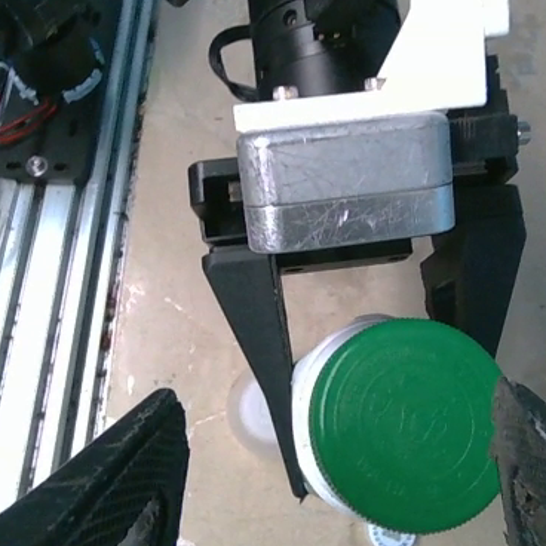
If the dark green cap located at column 408, row 423 is ranked as less distant from the camera than the metal rail located at column 21, row 282, is that ranking wrong or correct?
=> correct
Turning the picture a quarter turn counterclockwise, is the metal rail located at column 21, row 282 then above or below the dark green cap located at column 408, row 423?
=> below
Sweeping your eyes across the image from right to left, which do you reach first, the dark green cap located at column 408, row 423 or the metal rail located at column 21, row 282?
=> the dark green cap
If the metal rail located at column 21, row 282 were picked up and set down right beside the dark green cap located at column 408, row 423, would it have moved mostly away from the camera or toward the camera?
=> toward the camera
